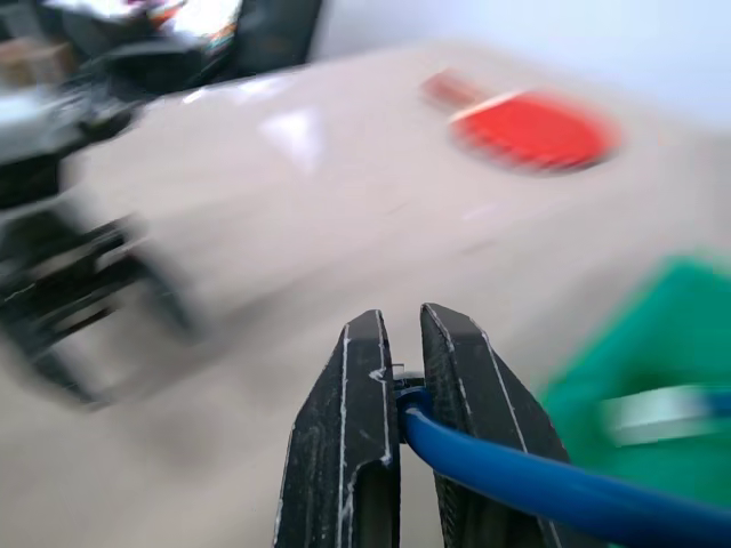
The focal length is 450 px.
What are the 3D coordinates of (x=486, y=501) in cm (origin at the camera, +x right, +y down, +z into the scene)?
(1.6, 3.0, 5.8)

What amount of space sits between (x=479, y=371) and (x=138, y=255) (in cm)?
22.1

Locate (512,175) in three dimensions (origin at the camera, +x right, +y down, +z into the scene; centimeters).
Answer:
(15.4, -9.9, 45.4)

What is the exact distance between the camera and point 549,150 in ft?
1.533

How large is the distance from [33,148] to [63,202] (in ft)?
0.118

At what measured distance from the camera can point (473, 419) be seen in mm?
62

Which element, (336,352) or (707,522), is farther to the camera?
(336,352)

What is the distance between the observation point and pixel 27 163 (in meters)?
0.185

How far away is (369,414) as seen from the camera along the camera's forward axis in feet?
0.208

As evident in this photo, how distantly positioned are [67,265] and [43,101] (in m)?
0.076

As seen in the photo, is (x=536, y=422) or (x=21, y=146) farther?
(x=21, y=146)

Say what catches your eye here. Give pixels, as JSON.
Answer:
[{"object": "blue cable", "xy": [538, 485]}]

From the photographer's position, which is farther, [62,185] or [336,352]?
[62,185]

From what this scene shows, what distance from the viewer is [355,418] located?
0.206 ft

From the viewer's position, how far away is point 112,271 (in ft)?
0.768

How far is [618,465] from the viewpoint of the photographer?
21.8cm

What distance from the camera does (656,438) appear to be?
21.9 cm

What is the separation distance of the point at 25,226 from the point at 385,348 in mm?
203
